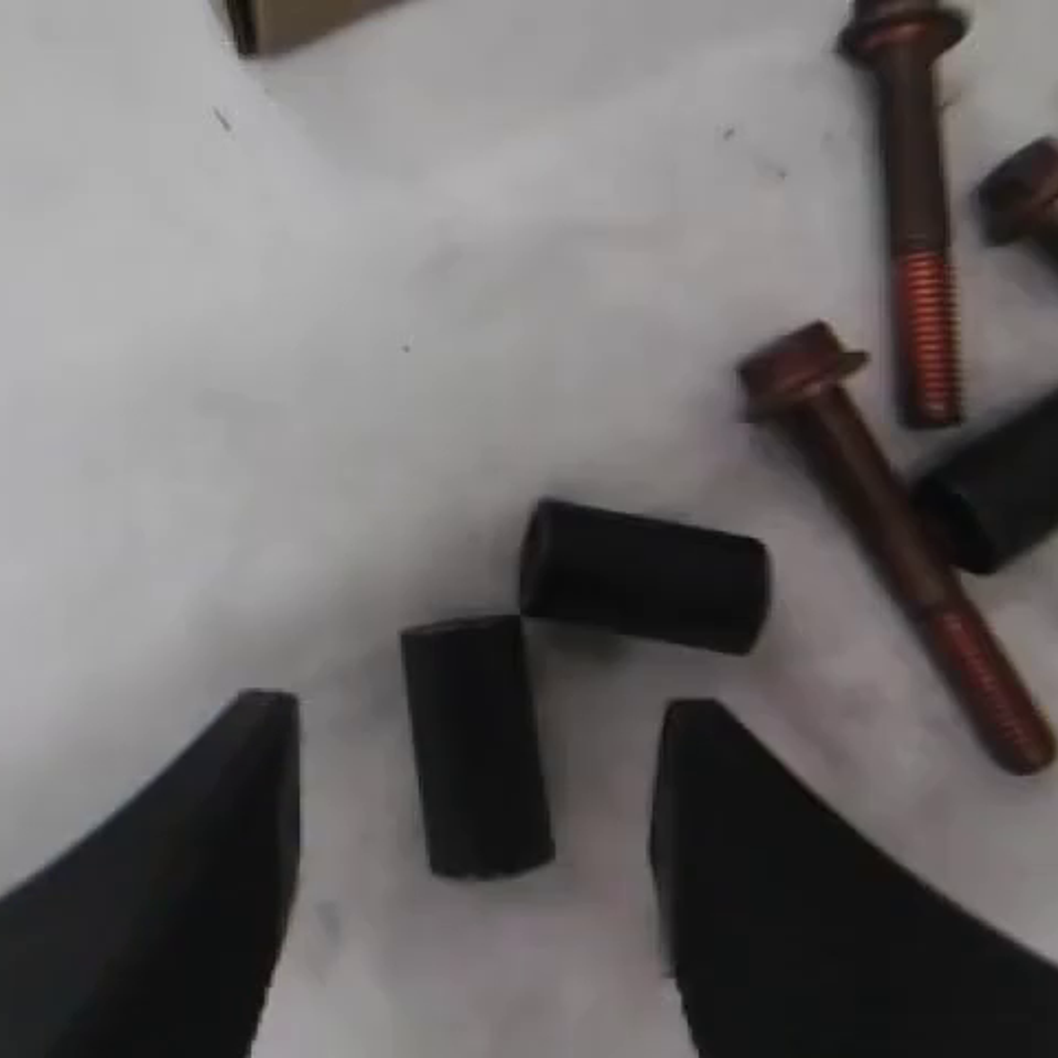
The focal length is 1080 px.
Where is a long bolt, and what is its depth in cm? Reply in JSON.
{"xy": [898, 538], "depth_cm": 16.2}
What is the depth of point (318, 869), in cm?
15.6
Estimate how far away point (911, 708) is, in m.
0.17
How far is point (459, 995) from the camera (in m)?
0.16
